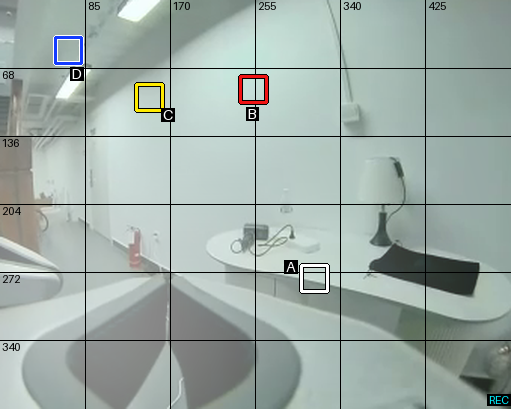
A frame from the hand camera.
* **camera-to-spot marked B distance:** 52.6 inches
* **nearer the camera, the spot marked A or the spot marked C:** the spot marked A
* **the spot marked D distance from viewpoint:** 62.1 inches
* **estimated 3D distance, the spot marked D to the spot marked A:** 118.4 inches
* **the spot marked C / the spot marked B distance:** 48.5 inches
